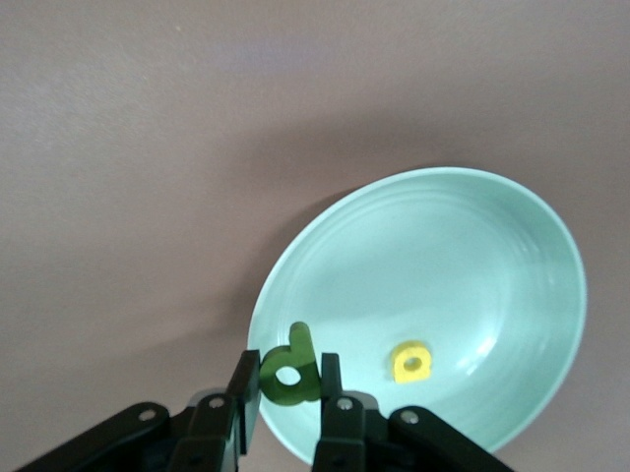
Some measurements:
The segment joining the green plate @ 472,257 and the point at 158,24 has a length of 0.21 metres.
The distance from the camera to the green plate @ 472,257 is 0.23 metres.
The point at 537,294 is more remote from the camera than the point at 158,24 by 0.06 metres.
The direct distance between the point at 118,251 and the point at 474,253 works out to 0.20 metres.
